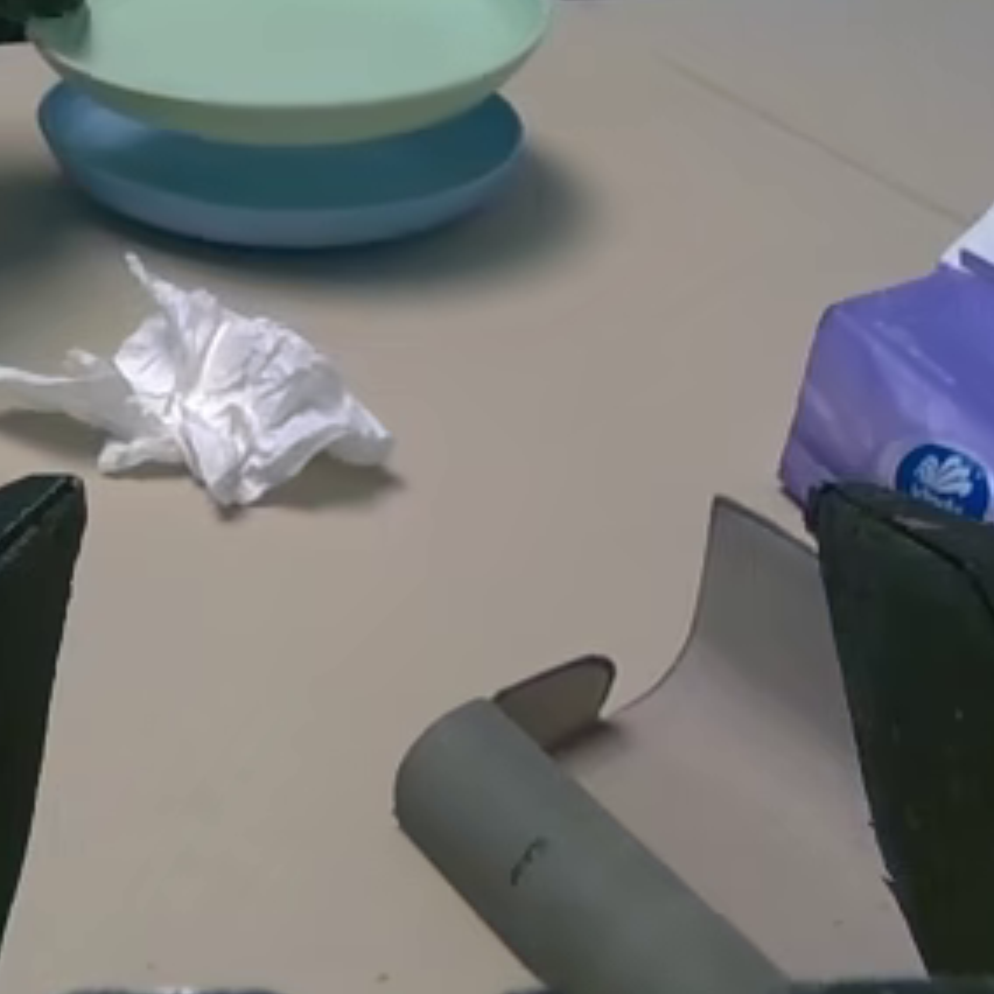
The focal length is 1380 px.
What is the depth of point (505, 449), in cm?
38.8
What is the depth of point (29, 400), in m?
0.391
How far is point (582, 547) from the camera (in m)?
0.351
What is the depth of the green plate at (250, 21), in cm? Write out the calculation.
Physical size ≈ 17.6 cm
Edge pixels: (57, 21), (547, 21)
Size in the image = 547 − 57 = 490 px
Depth = focal length × physical size ÷ size in the image = 1380 × 17.6 ÷ 490 = 49.6 cm
